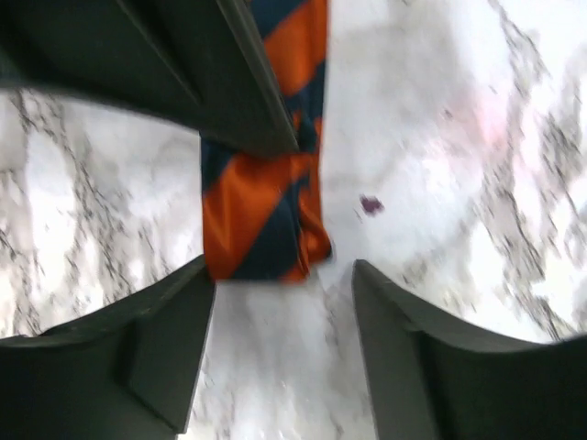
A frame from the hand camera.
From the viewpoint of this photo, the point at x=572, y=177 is 14 centimetres away.
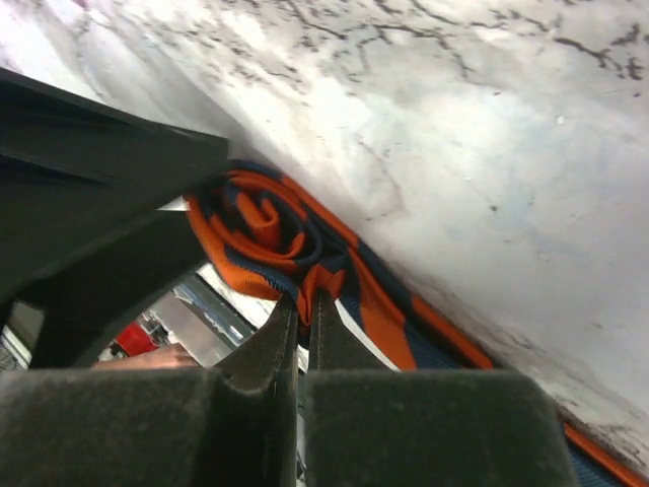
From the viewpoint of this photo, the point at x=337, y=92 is 10 centimetres away.
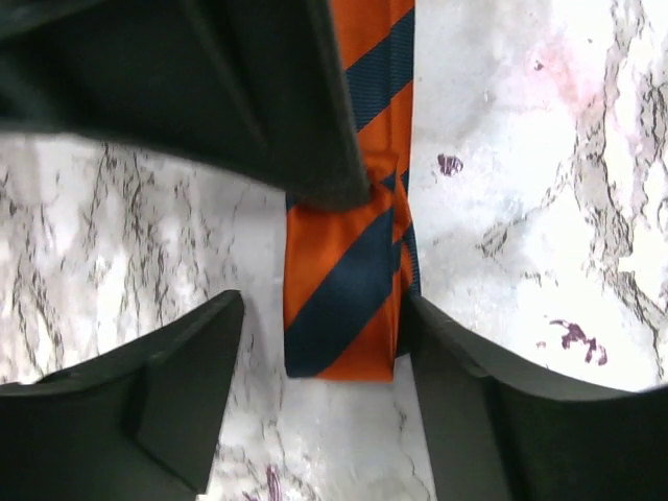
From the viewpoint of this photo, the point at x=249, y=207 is 16 centimetres away.
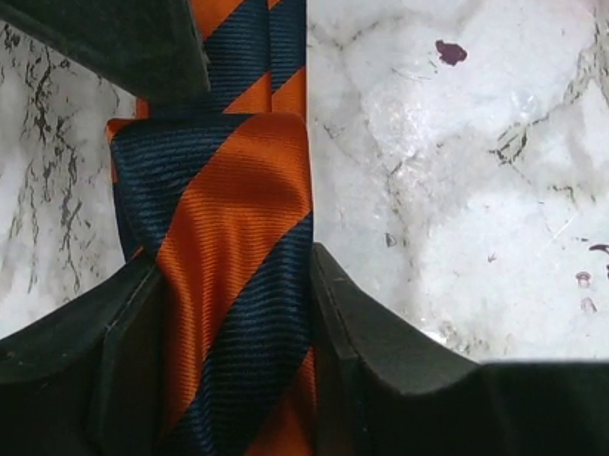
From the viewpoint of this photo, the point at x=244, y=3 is 16 centimetres away.
